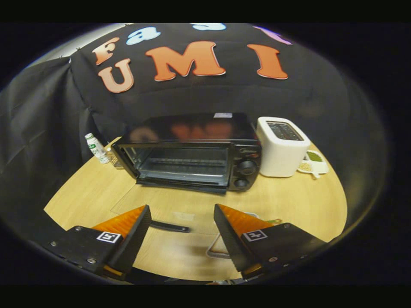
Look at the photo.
Q: Depth of the surface at x=179, y=208 from the viewer in inches? Answer in JSON.
A: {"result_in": 14}
Q: Find how much deeper the surface at x=120, y=189 is than the surface at x=129, y=225 in this image. Report lengths in inches. Answer in JSON.
A: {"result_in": 13}
Q: what depth is the surface at x=69, y=124 at
Report lengths in inches. Answer in JSON.
A: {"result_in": 26}
Q: Can you tell how far the surface at x=177, y=135 is from the camera in inches? Answer in JSON.
A: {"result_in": 12}
Q: I'd like to know which is nearer the camera: the surface at x=246, y=242 or the surface at x=150, y=233. Answer in JSON.
A: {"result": "surface at x=246, y=242"}
Q: how far between the surface at x=179, y=208 and the surface at x=177, y=135
Report lengths in inches. Answer in JSON.
A: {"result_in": 9}
